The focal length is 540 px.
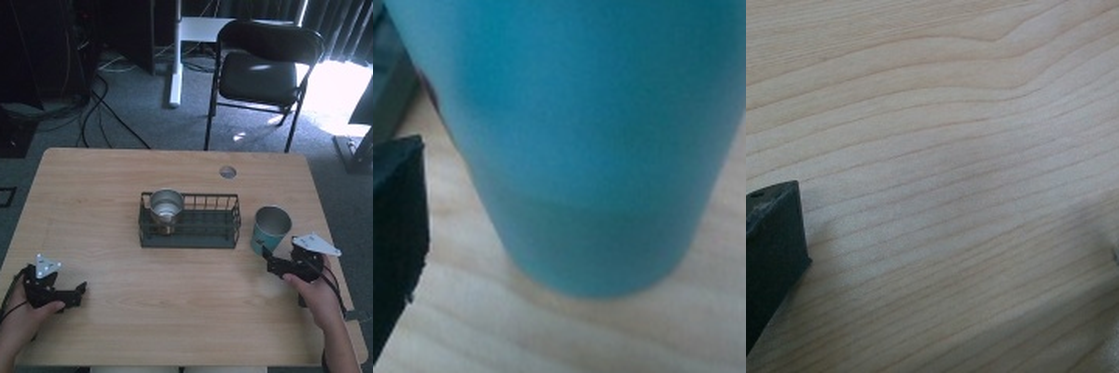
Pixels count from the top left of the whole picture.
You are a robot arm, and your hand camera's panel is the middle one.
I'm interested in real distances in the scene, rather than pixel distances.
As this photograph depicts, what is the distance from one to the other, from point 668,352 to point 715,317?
0.016 meters

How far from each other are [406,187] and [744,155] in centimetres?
12.2

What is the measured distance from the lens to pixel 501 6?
0.063 m

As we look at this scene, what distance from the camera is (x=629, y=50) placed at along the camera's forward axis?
6.7 centimetres

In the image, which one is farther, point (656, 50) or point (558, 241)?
point (558, 241)

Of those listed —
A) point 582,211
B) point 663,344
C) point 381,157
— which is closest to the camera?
point 381,157

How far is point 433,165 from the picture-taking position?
179 mm

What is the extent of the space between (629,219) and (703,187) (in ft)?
0.061

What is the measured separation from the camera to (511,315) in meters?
0.146

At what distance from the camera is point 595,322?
0.142 m

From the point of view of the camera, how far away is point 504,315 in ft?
0.478

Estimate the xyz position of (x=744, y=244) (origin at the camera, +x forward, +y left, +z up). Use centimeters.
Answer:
(15.2, -5.3, -1.6)

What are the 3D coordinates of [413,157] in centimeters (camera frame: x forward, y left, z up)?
(8.5, 2.3, 0.5)

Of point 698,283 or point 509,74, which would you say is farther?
point 698,283

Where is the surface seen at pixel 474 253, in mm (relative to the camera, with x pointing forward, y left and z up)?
(158, 24, -19)

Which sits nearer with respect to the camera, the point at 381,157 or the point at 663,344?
the point at 381,157

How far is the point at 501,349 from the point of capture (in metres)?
0.140

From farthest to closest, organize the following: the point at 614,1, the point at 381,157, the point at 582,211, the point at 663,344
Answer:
the point at 663,344 > the point at 582,211 > the point at 381,157 > the point at 614,1

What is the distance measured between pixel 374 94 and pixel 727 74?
0.127m

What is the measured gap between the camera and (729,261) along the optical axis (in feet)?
0.490

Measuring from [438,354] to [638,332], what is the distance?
0.169 ft

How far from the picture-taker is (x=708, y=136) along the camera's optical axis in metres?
0.093

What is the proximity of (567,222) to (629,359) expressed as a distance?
0.156ft
